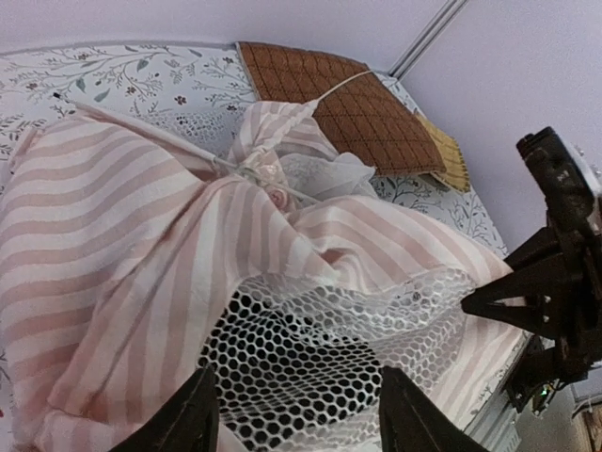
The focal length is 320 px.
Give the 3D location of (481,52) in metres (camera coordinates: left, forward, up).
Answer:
(-0.441, 0.614, 0.408)

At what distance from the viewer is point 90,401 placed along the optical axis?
6.47 inches

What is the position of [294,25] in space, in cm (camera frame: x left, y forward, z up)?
(0.6, 55.0, 38.3)

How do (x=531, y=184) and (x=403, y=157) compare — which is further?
(x=531, y=184)

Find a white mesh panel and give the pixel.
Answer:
[320,348]

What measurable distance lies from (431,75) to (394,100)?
0.247 meters

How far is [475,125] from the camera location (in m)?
0.675

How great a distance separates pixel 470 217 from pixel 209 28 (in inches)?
24.34

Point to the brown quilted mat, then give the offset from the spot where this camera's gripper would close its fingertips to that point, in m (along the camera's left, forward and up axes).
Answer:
(348,104), offset (-0.086, 0.425, 0.252)

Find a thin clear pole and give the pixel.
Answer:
(167,138)

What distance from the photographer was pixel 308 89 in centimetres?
51.0

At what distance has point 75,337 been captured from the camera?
0.195 m

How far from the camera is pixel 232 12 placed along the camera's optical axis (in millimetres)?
468

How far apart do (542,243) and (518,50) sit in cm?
64.0

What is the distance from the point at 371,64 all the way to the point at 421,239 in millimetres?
718

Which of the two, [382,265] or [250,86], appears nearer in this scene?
[382,265]

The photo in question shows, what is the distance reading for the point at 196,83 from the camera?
0.422 meters

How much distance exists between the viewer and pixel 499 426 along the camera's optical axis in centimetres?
36.6

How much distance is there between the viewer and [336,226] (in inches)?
7.40
